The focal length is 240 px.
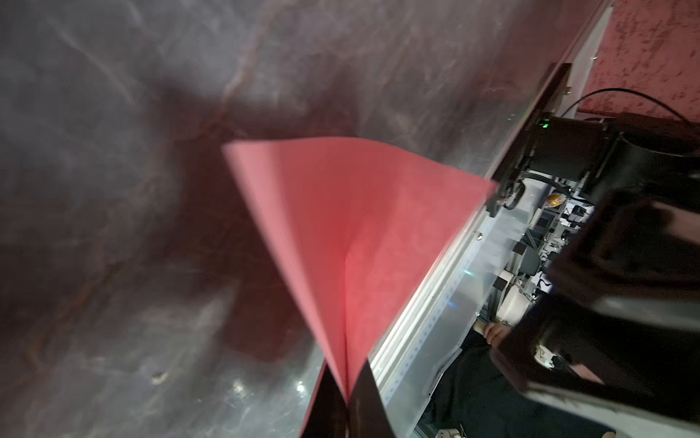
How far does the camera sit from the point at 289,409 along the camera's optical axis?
0.511ft

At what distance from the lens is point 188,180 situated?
0.228ft

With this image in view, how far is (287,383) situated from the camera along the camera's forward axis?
14.3 centimetres

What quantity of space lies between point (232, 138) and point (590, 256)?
4.55 inches

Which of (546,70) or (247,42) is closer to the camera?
(247,42)

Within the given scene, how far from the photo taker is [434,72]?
0.431 ft

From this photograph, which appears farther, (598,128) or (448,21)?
(598,128)

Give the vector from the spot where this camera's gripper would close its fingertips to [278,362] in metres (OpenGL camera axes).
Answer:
(-0.037, -0.022, -0.035)

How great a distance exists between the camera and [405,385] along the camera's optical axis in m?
0.364

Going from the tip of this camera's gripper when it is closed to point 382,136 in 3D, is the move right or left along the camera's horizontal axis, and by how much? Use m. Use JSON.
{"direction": "right", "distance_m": 0.017}

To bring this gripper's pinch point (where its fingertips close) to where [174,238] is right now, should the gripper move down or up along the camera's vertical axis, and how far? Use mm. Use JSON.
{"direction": "up", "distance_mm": 45}

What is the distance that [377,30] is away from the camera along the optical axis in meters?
0.096

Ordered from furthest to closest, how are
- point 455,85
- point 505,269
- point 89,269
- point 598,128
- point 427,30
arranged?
point 505,269, point 598,128, point 455,85, point 427,30, point 89,269

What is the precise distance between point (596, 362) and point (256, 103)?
0.557 ft

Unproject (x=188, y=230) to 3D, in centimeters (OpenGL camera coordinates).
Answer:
(-4.8, -0.4, -7.5)

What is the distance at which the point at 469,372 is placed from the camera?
0.807 meters

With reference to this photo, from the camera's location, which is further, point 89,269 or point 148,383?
point 148,383

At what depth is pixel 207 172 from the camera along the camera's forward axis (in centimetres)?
7.2

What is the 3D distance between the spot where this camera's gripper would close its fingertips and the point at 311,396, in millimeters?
100

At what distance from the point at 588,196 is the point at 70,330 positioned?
38.2 centimetres

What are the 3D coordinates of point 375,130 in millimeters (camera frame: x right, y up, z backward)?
(13, 38, -117)

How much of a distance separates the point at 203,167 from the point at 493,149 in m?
0.264

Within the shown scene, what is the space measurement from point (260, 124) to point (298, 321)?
0.094 meters

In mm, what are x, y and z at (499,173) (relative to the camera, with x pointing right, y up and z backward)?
(172, 46, -278)

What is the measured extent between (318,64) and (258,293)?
86mm

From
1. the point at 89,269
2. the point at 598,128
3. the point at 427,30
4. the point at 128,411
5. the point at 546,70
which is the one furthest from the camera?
the point at 546,70

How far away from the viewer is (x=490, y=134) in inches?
8.99
